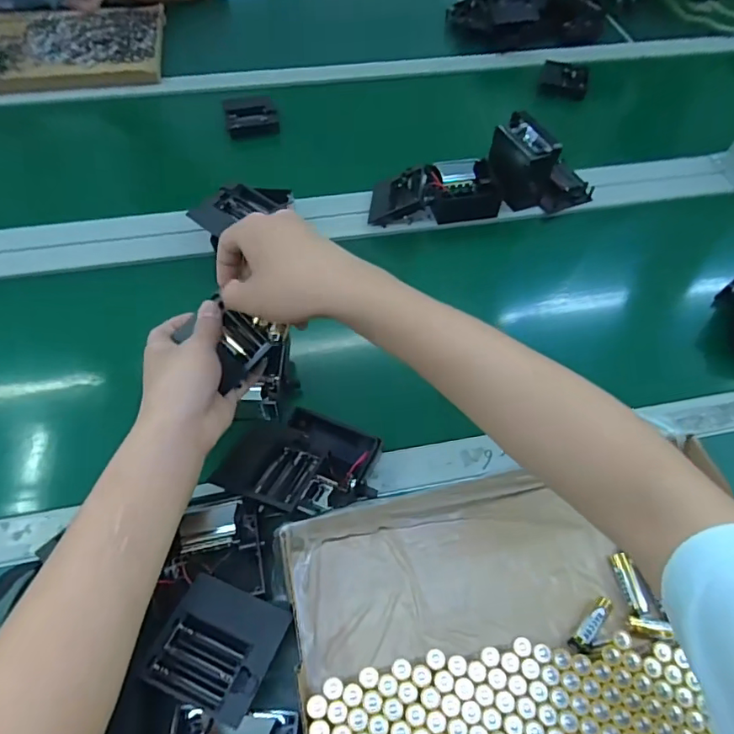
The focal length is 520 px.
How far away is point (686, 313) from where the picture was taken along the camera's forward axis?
3.260 ft

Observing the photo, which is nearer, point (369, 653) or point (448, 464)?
point (369, 653)

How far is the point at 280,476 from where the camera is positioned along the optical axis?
0.447m

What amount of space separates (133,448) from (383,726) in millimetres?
253

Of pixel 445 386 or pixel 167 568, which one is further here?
pixel 167 568

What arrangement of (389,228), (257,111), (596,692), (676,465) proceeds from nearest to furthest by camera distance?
(676,465) → (596,692) → (389,228) → (257,111)

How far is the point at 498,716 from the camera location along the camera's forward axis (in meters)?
0.355

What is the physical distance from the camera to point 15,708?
10.31 inches

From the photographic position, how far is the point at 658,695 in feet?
1.204

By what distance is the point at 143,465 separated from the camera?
35.3 cm

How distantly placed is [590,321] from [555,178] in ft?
1.723

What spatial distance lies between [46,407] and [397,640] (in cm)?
104.0

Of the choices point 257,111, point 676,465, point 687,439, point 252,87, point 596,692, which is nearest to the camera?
point 676,465

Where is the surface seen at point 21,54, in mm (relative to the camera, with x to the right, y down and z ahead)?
(-618, -559, 932)

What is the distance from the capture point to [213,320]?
44.0cm

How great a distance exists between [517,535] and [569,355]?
0.834 metres

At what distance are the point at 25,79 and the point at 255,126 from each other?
0.431 m

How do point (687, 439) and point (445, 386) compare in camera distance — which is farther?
point (687, 439)

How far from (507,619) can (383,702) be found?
130 millimetres

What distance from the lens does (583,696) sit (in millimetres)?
364

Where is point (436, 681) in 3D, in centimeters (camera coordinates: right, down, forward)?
(4.9, 22.0, 36.5)

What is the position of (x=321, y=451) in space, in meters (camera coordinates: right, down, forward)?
(-0.040, 0.074, 0.455)

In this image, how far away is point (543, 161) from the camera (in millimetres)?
657
